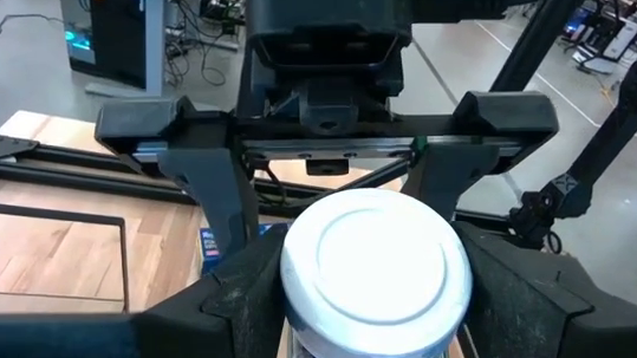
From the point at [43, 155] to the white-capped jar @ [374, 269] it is 71 centimetres.
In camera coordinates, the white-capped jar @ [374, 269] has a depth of 9 centimetres.
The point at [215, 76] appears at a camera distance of 266 centimetres.
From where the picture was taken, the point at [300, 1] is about 10 centimetres away.
